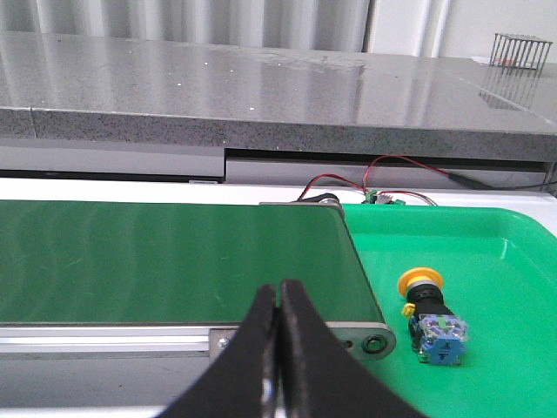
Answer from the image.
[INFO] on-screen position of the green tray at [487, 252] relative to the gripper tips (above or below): Above.
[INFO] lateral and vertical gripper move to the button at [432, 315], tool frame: Right 0.12 m, down 0.13 m.
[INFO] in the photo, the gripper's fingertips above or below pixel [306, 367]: Above.
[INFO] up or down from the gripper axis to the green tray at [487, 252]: Down.
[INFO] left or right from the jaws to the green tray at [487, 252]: Right.
